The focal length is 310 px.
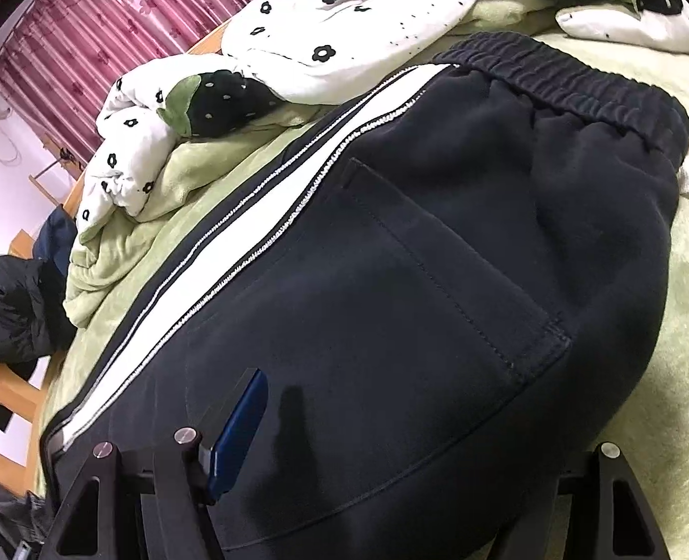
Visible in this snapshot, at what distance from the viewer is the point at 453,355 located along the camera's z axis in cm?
9.0

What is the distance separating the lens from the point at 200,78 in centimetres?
33.4

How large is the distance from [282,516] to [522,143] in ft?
0.588

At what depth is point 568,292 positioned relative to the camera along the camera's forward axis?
0.075 metres

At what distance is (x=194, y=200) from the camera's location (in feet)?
1.416

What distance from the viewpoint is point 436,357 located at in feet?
0.307

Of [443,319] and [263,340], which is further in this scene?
[263,340]

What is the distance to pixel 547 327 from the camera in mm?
75

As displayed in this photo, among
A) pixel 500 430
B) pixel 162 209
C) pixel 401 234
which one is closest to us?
pixel 500 430

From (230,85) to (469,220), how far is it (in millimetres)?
383

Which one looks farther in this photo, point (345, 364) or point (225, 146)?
point (225, 146)

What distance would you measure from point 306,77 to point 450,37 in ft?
0.585

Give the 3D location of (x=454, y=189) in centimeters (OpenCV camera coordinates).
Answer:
(4.6, -3.9, 12.0)

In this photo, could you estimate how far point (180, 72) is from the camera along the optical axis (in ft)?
1.126

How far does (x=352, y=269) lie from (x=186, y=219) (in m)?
0.370

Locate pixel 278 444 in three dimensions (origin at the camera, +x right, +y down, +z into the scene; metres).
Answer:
(-0.027, 0.067, 0.111)

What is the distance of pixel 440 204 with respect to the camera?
0.122 m

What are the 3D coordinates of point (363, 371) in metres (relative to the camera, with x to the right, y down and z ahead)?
(0.007, 0.033, 0.107)

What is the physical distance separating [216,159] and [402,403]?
429 millimetres

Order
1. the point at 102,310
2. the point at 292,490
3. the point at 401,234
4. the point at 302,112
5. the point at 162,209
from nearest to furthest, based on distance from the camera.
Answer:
1. the point at 292,490
2. the point at 401,234
3. the point at 302,112
4. the point at 162,209
5. the point at 102,310

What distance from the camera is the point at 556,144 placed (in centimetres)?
9.0

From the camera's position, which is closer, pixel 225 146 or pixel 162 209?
pixel 225 146

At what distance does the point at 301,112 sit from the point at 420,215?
31.3 centimetres
